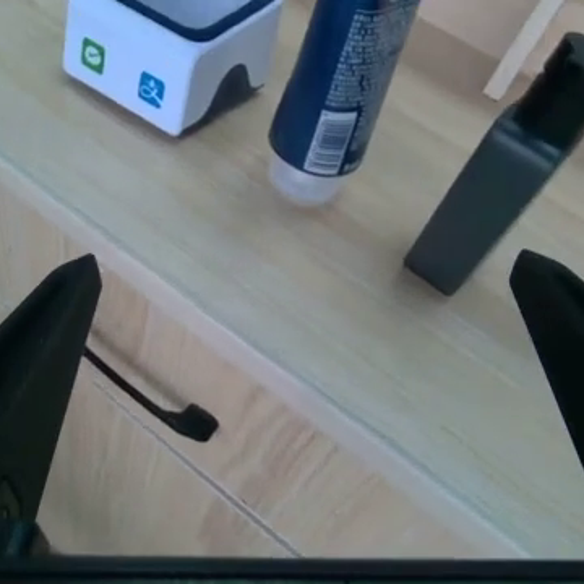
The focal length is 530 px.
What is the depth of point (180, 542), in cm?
51.0
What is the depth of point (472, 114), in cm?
45.0
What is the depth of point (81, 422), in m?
0.47
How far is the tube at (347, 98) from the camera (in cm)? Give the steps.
Actual size ~ 4.9 cm
Endpoints: (291, 77), (379, 110)
Size in the image = sqrt((379 - 291)**2 + (110 - 77)**2) = 94 px
Distance = focal length * actual size / size in the image = 530 * 4.9 / 94 = 27.6 cm
